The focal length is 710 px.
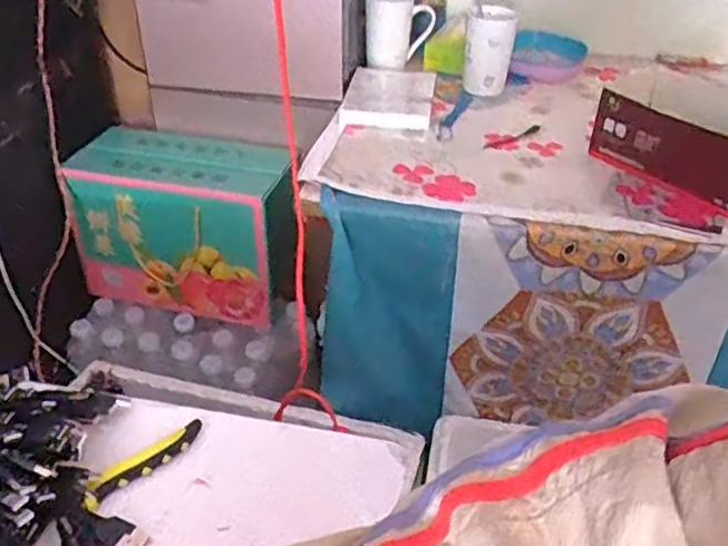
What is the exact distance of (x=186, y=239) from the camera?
3.391 ft

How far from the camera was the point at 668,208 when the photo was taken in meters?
0.832

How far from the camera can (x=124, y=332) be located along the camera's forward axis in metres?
1.103

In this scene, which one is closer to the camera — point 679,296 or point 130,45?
point 679,296

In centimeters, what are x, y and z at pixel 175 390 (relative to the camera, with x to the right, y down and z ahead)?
(-27.0, 16.8, 101.8)

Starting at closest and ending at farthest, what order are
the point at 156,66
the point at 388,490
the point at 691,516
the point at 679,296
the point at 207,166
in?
the point at 691,516, the point at 388,490, the point at 679,296, the point at 207,166, the point at 156,66

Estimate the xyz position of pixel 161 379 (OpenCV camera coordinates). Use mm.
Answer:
(-293, 154, 1026)

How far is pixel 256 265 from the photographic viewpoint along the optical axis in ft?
3.381

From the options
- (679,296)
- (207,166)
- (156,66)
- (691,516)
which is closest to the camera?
(691,516)

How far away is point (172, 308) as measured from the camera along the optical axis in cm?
112.5

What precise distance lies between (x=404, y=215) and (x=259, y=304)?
1.105 ft

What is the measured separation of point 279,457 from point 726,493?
0.368 meters

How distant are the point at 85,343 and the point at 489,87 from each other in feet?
2.393

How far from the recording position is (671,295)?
82.0 cm

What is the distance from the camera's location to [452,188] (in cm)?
86.6

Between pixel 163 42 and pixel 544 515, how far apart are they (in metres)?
0.999

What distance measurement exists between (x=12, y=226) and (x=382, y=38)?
60.3cm

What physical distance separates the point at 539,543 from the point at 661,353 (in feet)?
2.070

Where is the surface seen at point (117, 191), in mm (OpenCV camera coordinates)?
(-352, -117, 1015)

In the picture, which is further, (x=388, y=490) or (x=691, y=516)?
(x=388, y=490)

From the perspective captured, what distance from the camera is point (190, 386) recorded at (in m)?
1.023

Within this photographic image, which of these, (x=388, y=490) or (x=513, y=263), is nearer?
(x=388, y=490)

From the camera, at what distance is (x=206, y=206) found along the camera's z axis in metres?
0.990
